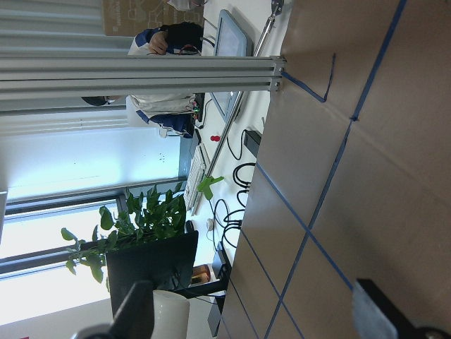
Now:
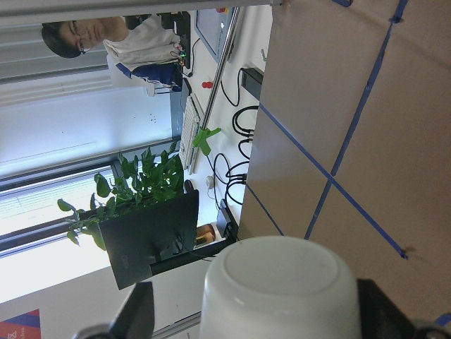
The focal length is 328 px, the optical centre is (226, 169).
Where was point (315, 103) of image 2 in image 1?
[298, 169]
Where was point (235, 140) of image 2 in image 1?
[234, 189]
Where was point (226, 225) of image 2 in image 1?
[221, 267]
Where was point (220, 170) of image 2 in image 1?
[219, 214]
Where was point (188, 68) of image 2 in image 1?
[200, 121]
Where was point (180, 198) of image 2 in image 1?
[180, 237]
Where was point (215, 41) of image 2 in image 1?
[225, 104]
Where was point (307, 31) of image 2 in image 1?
[294, 114]
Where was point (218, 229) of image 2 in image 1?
[213, 270]
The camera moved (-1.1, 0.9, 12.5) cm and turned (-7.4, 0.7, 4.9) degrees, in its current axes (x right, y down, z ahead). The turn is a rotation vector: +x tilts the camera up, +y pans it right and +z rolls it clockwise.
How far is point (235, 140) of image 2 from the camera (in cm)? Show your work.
In image 1: (234, 189)
Lens distortion: small
Without the rotation = (234, 189) rotated by (7.4, -0.7, -4.9) degrees = (230, 146)
Parallax in y = 146 - 140 = 6 px, too small to triangulate
Estimated depth ≈ 102.0 cm
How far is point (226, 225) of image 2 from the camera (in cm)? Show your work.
In image 1: (221, 267)
Lens distortion: small
Without the rotation = (221, 267) rotated by (7.4, -0.7, -4.9) degrees = (224, 223)
Parallax in x = 224 - 226 = -2 px, too small to triangulate
Estimated depth ≈ 122.5 cm
